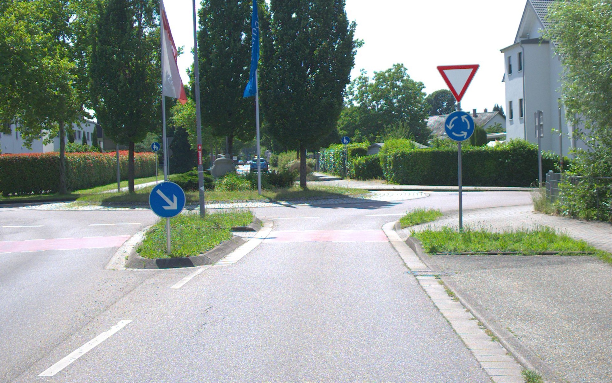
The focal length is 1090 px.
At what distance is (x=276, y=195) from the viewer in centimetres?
4041

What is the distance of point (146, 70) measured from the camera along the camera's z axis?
145 feet

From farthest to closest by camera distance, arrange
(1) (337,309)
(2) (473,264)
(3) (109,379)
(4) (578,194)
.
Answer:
1. (4) (578,194)
2. (2) (473,264)
3. (1) (337,309)
4. (3) (109,379)

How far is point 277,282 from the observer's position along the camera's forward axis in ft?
48.4

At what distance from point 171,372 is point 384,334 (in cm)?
261

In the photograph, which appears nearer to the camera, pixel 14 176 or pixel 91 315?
pixel 91 315

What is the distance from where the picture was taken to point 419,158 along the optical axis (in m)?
62.1

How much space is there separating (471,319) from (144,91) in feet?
108

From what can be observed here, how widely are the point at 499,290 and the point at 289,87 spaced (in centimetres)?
2928

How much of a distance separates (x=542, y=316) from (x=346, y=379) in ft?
11.9

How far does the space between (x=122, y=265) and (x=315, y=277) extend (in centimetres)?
414

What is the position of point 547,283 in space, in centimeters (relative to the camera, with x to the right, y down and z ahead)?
(313, 122, 1402)

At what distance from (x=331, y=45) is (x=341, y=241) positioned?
2049 centimetres

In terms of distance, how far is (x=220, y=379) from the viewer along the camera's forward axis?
7.94 meters

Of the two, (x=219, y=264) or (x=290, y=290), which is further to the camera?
(x=219, y=264)

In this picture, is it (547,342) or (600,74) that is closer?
(547,342)

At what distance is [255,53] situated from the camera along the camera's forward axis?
48.9 meters

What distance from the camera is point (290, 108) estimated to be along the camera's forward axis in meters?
42.1

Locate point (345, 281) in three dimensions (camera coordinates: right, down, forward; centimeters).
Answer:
(56, 126, 1480)

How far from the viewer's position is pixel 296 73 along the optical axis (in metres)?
41.9

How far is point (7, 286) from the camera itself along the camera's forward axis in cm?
1533

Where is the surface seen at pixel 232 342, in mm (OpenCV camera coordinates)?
(-628, 1360, 9639)

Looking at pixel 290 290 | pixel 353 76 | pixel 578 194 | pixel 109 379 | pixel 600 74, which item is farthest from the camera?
pixel 353 76
